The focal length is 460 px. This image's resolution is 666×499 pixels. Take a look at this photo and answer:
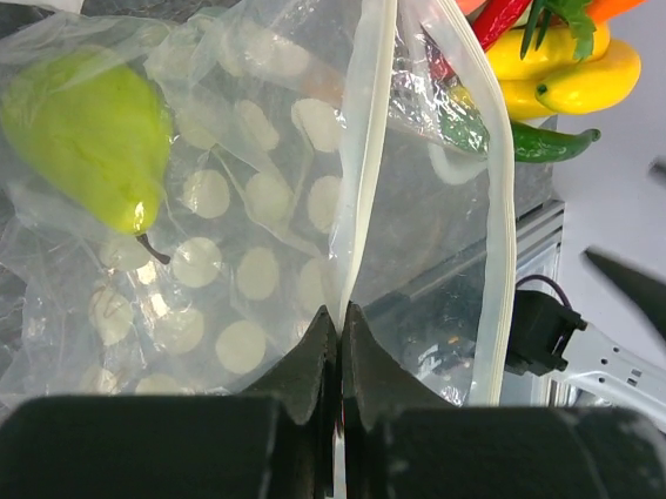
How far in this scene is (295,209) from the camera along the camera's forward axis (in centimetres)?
29.2

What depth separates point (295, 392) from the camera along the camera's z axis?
83 millimetres

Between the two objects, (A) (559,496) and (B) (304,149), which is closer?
(A) (559,496)

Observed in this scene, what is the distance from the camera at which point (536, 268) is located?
727 mm

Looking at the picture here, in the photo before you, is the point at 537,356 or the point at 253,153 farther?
the point at 537,356

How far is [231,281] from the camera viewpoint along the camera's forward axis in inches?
12.01

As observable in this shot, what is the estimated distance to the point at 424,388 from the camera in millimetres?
85

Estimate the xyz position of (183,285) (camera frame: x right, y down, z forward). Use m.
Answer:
(-0.097, 0.024, 0.303)

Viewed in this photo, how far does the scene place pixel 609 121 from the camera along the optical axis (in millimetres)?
639

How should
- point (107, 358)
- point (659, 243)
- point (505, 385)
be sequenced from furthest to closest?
1. point (505, 385)
2. point (659, 243)
3. point (107, 358)

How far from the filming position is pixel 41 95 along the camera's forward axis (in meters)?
0.234

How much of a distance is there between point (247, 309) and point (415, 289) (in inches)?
10.37

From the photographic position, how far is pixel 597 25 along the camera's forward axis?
1.114 ft

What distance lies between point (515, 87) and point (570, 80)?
0.038 meters

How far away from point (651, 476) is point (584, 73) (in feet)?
1.185

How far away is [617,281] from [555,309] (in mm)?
248

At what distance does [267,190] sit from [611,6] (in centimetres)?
26.6

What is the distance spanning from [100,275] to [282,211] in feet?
0.387

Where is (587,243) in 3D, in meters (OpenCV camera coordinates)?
(0.414, -0.010, 0.733)

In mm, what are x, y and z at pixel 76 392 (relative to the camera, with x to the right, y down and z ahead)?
(-163, 91, 293)

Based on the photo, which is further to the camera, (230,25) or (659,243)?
(659,243)

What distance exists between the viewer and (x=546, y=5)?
0.308 metres

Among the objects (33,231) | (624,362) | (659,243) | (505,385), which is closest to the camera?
(33,231)
